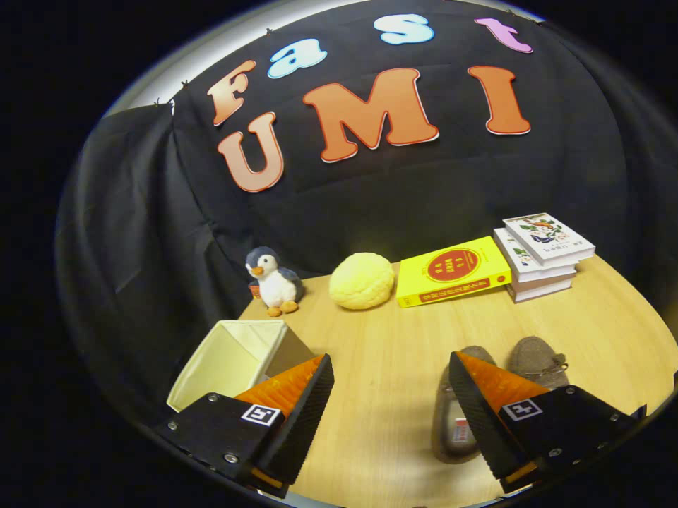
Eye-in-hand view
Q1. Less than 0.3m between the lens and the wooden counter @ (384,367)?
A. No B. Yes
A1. A.

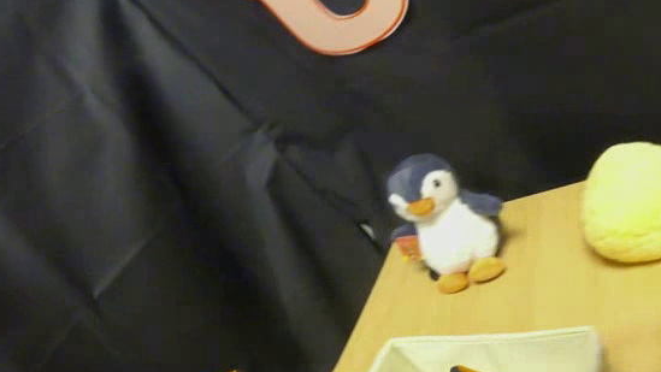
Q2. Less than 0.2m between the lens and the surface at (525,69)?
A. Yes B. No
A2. B.

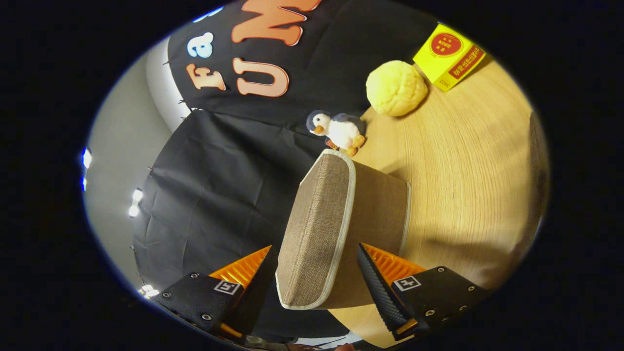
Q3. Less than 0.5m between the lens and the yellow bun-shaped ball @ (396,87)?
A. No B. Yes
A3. B.

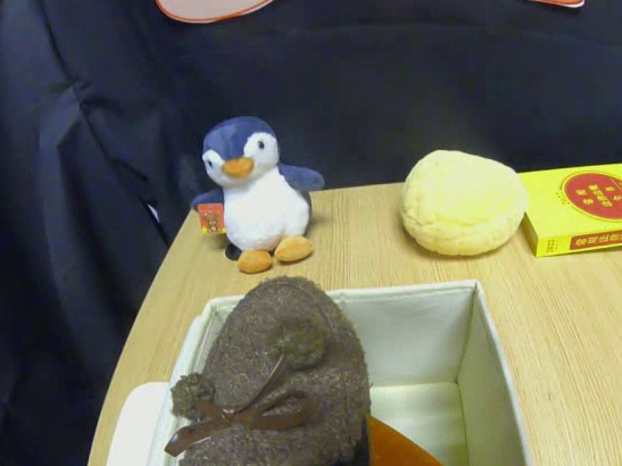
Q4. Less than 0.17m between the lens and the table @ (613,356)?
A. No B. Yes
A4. A.

